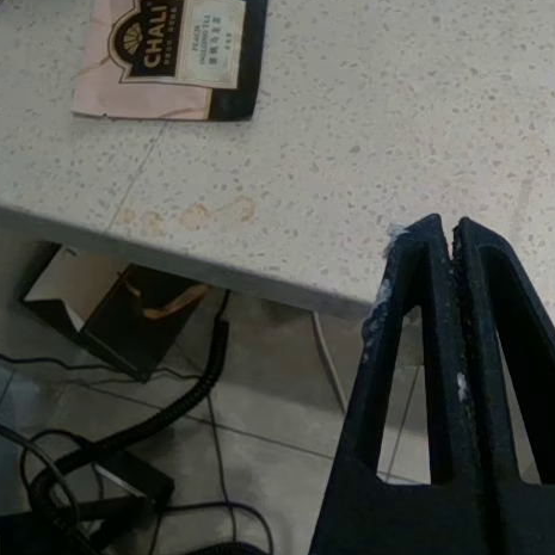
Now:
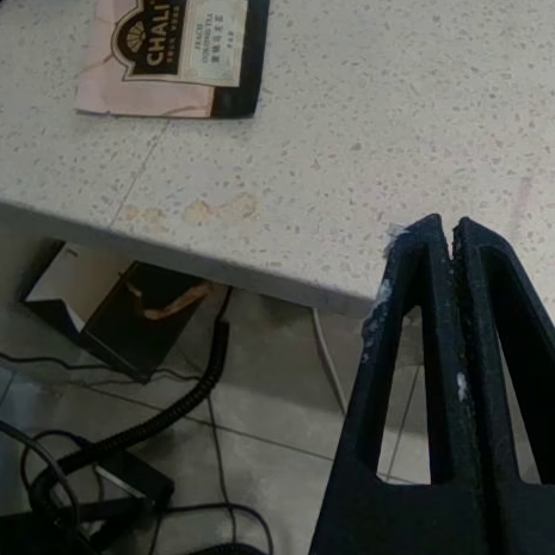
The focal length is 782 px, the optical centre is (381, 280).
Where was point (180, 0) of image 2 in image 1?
[178, 1]
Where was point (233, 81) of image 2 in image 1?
[231, 83]
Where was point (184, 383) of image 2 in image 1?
[183, 382]
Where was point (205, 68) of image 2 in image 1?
[203, 70]
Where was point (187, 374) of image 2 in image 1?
[187, 373]
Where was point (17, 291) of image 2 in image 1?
[15, 291]
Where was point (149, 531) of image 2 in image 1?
[149, 530]
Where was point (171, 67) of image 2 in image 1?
[168, 69]
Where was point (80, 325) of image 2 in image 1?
[79, 324]
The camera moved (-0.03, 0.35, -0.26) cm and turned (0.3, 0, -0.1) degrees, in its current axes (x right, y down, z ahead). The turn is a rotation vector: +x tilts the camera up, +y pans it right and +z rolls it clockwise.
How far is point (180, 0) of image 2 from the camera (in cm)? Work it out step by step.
Match in image 1: (178, 1)
Lens distortion: small
Without the rotation = (178, 1) rotated by (-0.3, 0, 0.1) degrees = (179, 5)
Parallax in y = 5 − 0 = 5 px, too small to triangulate
Depth ≈ 40.3 cm
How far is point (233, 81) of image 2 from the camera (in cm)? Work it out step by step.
Match in image 1: (231, 83)
Lens distortion: small
Without the rotation = (231, 83) rotated by (-0.3, 0, 0.1) degrees = (232, 87)
Parallax in y = 87 − 81 = 6 px, too small to triangulate
Depth ≈ 39.5 cm
